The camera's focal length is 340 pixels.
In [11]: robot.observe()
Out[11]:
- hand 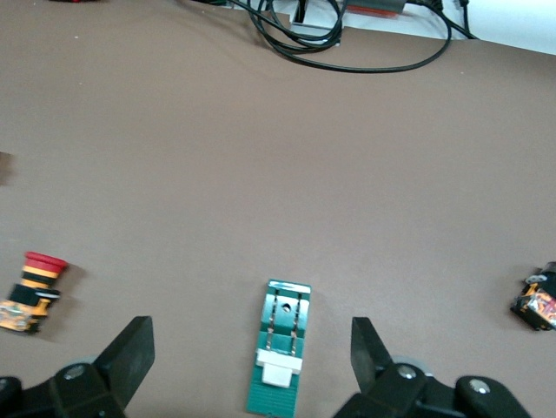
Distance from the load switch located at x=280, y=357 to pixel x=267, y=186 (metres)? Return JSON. {"answer_m": 0.192}
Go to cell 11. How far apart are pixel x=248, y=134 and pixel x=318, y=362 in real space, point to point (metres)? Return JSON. {"answer_m": 0.278}
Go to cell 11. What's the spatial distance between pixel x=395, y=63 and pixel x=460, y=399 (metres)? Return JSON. {"answer_m": 0.479}
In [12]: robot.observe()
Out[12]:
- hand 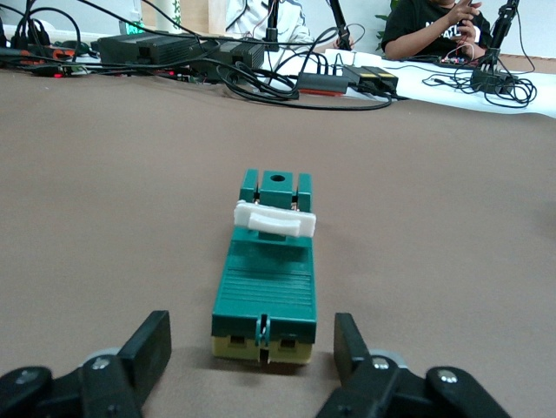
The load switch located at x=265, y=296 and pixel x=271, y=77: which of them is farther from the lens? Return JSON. {"answer": "pixel x=271, y=77"}
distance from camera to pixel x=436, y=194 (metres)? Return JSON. {"answer_m": 0.300}
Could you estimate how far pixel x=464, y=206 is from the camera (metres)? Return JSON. {"answer_m": 0.286}
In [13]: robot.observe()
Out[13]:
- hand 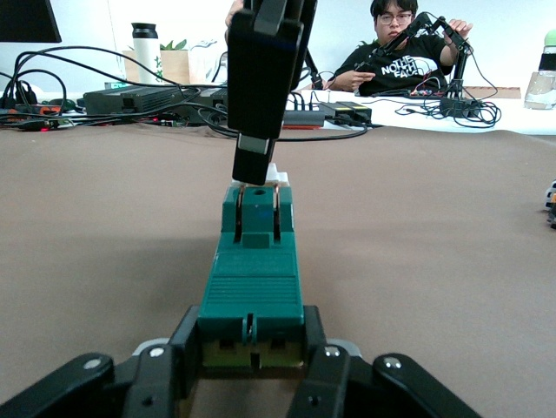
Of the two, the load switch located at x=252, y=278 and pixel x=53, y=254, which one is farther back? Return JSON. {"answer": "pixel x=53, y=254"}
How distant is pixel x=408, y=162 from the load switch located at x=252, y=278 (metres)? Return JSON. {"answer_m": 0.344}
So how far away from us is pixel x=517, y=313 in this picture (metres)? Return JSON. {"answer_m": 0.178}
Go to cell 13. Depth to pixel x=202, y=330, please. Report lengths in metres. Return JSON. {"answer_m": 0.135}
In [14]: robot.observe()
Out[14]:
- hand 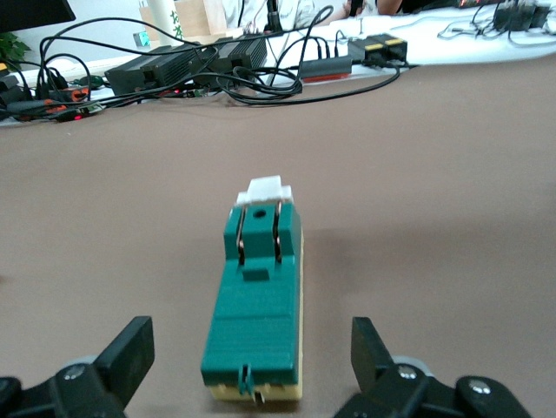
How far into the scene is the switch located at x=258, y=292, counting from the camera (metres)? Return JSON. {"answer_m": 0.179}
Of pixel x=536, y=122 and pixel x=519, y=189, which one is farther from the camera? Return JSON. {"answer": "pixel x=536, y=122"}
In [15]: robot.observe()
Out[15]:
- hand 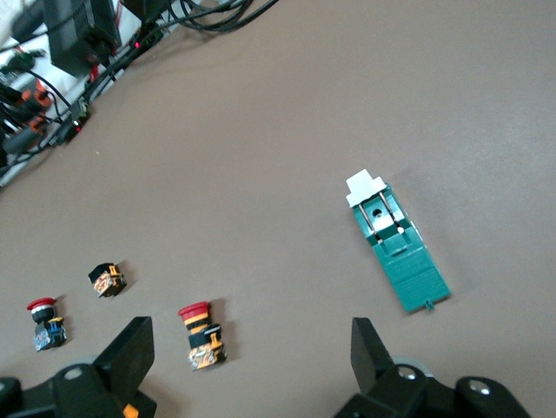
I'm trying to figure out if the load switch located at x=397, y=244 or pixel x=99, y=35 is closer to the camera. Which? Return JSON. {"answer": "load switch located at x=397, y=244"}
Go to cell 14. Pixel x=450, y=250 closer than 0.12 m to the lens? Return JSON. {"answer": false}
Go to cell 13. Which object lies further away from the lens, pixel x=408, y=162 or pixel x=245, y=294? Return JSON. {"answer": "pixel x=408, y=162"}
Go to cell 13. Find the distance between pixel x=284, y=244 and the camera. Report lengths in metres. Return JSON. {"answer_m": 0.181}
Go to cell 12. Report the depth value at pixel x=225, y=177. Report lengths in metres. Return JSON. {"answer_m": 0.303}
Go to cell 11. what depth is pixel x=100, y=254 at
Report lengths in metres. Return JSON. {"answer_m": 0.372}
